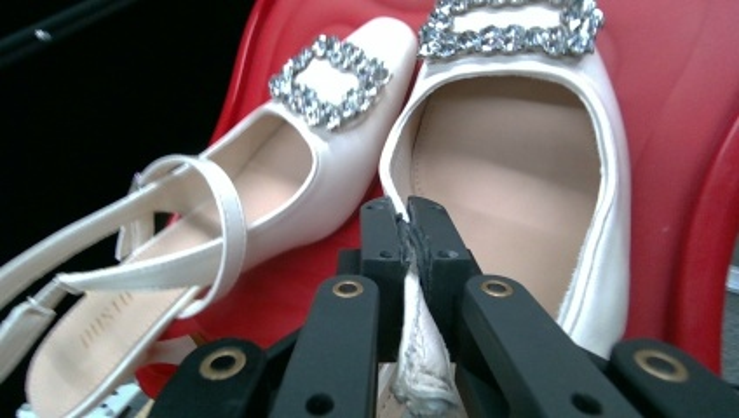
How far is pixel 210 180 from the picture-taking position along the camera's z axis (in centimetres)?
14.2

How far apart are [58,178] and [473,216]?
1.103 m

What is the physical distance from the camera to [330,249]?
190mm

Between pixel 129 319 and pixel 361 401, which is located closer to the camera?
pixel 361 401

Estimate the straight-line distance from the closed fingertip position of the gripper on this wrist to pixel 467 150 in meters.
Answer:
0.072

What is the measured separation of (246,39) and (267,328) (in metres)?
0.193

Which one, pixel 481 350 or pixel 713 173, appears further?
pixel 713 173

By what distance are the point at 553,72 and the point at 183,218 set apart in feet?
0.572

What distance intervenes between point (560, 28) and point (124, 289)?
181mm

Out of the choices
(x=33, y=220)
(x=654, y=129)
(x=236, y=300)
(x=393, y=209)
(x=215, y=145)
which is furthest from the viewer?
(x=33, y=220)

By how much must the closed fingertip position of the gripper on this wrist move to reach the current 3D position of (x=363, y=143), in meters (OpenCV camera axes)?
(-0.011, -0.034, 0.047)

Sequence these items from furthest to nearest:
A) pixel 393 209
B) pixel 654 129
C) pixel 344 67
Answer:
pixel 344 67 → pixel 654 129 → pixel 393 209

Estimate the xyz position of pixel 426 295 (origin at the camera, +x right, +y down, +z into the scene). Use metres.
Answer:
(0.013, 0.019, 0.083)

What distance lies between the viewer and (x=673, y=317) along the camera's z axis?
11.8 cm

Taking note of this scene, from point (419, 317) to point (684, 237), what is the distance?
100 mm

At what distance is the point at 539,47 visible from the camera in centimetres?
12.6

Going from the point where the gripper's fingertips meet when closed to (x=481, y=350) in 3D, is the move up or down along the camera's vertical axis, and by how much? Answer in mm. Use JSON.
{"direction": "down", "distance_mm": 18}

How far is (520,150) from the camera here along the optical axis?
0.522 ft

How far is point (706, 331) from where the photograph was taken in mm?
113

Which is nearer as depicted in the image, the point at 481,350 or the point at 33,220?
the point at 481,350

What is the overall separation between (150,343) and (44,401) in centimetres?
4.8

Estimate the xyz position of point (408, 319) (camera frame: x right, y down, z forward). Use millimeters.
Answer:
(9, 24, 81)

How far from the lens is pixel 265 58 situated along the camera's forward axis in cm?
25.4

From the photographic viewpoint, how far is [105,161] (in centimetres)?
97.9

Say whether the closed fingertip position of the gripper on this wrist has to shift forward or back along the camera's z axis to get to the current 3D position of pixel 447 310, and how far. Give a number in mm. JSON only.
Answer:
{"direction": "back", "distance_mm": 31}

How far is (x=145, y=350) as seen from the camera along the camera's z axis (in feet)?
0.556

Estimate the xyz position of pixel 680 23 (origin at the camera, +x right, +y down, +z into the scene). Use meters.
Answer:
(0.113, -0.067, 0.136)
